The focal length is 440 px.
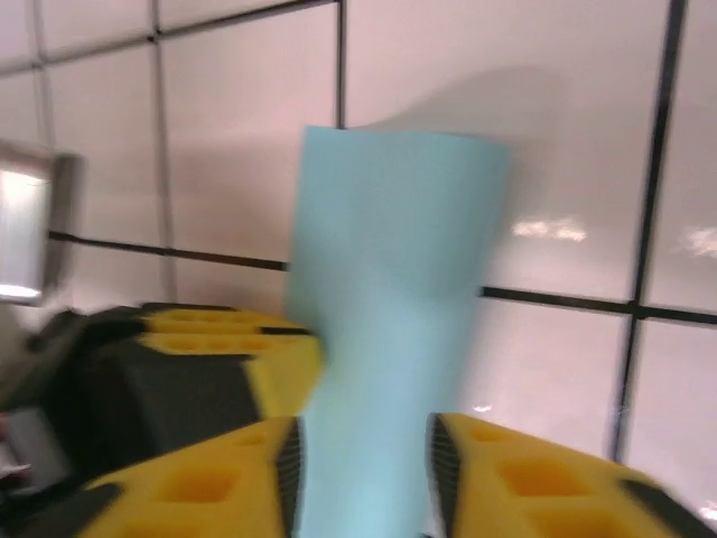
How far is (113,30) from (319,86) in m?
0.13

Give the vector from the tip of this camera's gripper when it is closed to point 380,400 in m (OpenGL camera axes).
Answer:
(0.007, -0.015, -0.079)

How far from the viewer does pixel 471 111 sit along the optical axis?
140 mm

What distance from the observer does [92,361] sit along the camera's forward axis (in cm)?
13.1

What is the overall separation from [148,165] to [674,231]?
0.715ft

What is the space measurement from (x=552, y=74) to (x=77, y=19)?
237 mm

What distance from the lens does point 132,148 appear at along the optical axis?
0.22m

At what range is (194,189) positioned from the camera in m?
0.20

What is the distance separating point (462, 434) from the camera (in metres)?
0.08

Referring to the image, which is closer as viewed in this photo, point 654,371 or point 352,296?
point 654,371

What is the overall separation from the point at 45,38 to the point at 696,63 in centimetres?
30.2

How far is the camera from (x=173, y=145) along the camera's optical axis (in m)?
0.21

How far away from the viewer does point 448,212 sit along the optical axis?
148 millimetres

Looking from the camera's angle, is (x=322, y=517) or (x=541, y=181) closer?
(x=541, y=181)

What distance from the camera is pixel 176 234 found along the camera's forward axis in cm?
21.5

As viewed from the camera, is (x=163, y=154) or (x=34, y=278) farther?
(x=163, y=154)

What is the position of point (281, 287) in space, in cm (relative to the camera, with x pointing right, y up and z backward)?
(-3.2, -0.6, -18.8)

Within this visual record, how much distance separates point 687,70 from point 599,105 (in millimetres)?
20

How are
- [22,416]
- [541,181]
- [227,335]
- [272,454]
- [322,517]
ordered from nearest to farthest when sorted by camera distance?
[272,454]
[22,416]
[541,181]
[227,335]
[322,517]

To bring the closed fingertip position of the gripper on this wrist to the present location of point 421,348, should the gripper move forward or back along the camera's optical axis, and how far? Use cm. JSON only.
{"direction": "forward", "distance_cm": 6.7}

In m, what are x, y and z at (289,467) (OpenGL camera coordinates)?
(-0.012, -0.035, -0.080)

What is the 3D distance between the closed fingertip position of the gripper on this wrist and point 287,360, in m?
0.07

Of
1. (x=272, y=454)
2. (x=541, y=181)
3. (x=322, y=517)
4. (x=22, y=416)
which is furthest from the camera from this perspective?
(x=322, y=517)

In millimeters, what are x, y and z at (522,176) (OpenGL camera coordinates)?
(50, 30, -135)

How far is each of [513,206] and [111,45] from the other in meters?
0.21

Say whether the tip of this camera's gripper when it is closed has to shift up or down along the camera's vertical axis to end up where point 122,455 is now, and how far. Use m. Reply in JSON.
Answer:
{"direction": "down", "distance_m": 0.020}

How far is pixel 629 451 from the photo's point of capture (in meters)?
0.13
